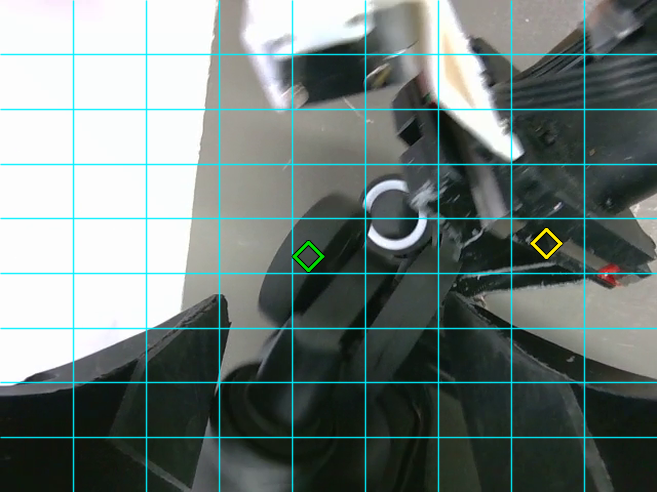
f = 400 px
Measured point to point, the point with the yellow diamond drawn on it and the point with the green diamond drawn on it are 0.078 metres apart.
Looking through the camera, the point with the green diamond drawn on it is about 0.141 metres away.
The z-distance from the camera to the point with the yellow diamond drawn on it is 0.128 metres.
